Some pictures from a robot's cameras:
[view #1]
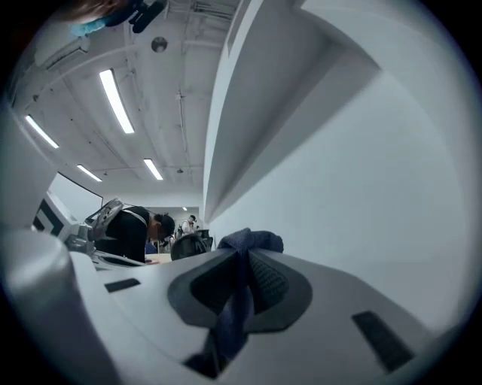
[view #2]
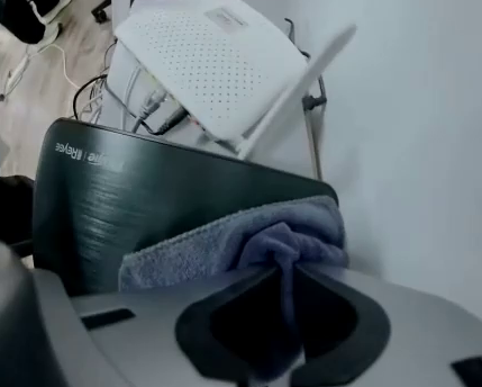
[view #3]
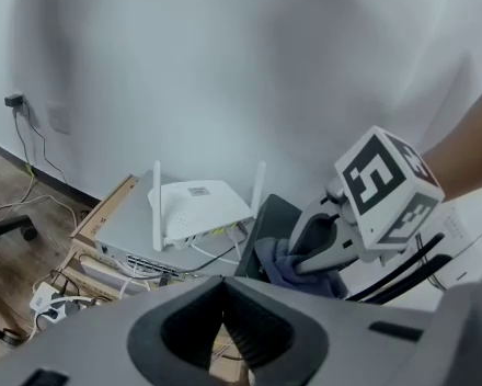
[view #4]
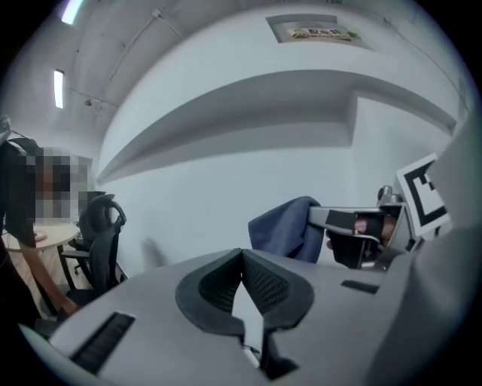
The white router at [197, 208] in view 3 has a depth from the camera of twenty-seven centimetres.
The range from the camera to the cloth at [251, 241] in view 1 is eleven centimetres.
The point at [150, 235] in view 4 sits sixty-one centimetres from the camera.
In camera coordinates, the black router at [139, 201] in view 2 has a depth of eleven centimetres.
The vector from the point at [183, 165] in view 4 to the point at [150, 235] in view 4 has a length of fifty-four centimetres.
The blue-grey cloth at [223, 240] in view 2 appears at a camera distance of twelve centimetres.
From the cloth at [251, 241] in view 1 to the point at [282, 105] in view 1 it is thirty-five centimetres.
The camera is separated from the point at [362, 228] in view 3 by thirteen centimetres.
